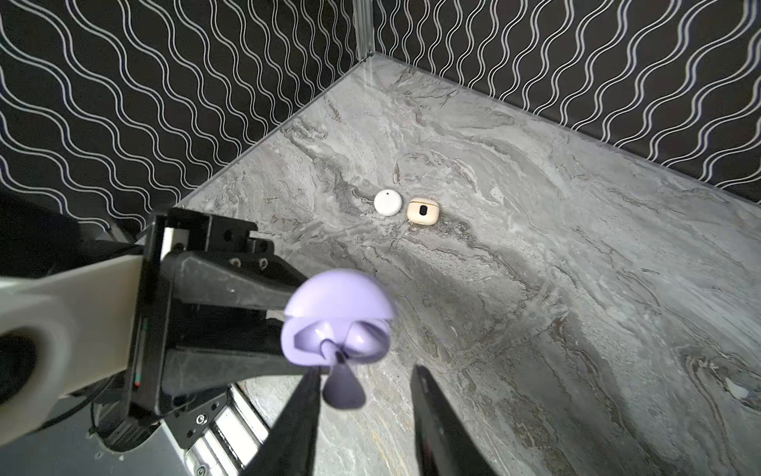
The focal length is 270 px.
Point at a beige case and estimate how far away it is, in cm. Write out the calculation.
Location: (416, 217)
Endpoints: (407, 208), (438, 214)
Size in pixels = sqrt((438 - 407)^2 + (214 - 208)^2) = 32 px
Real size ≈ 5.3 cm
Depth = focal length * real size / size in pixels = 270 * 5.3 / 32 = 44.7 cm
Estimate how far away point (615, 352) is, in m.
0.349
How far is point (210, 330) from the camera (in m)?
0.141
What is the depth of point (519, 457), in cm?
30.5
